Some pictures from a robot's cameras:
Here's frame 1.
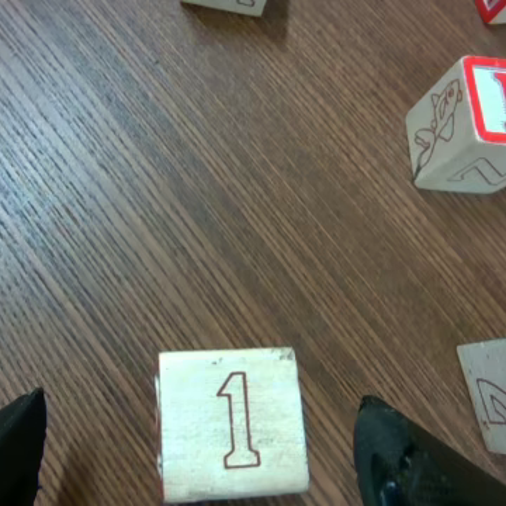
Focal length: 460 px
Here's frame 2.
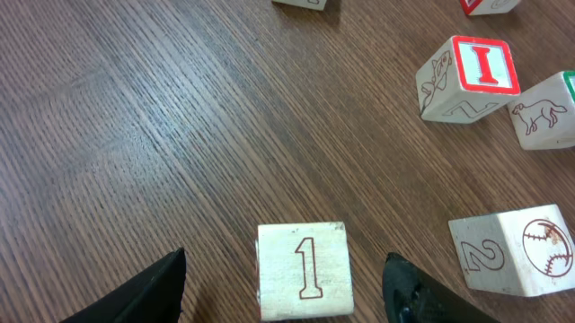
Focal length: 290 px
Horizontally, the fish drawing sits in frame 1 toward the right.
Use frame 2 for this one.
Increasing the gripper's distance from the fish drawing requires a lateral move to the left.
